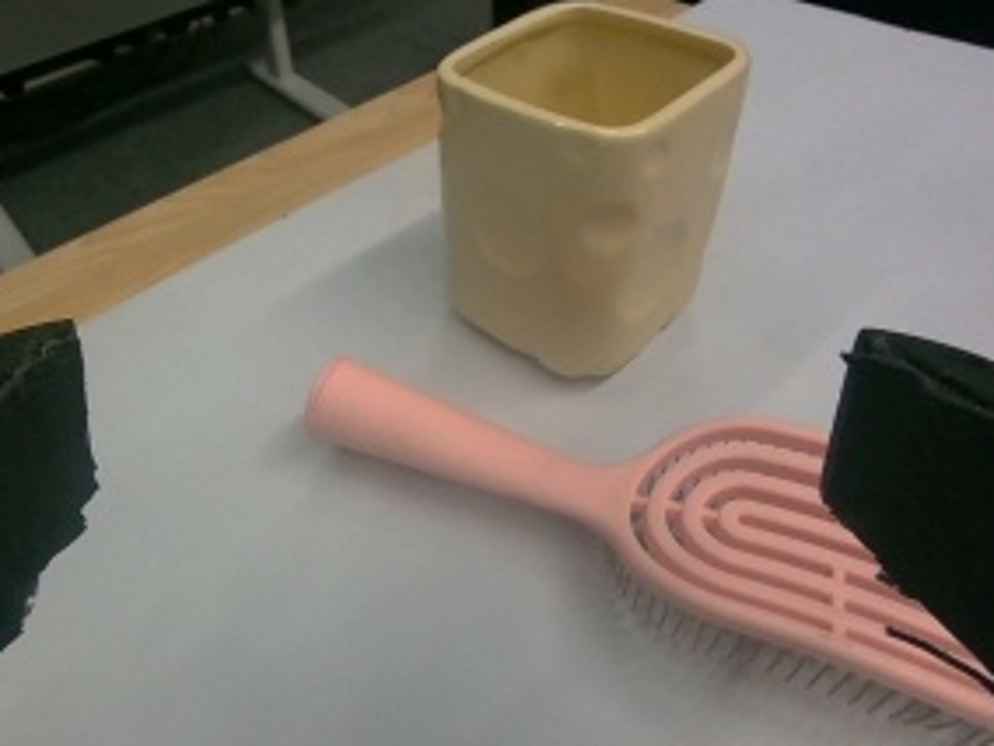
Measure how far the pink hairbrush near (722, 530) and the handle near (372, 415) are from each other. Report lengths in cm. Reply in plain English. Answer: Looks like 11.0 centimeters.
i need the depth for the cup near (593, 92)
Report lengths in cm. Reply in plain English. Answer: About 29.8 centimeters.
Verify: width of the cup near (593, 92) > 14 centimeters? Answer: no
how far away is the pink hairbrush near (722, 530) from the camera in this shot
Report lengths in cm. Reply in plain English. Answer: It's roughly 21.1 centimeters from the lens.
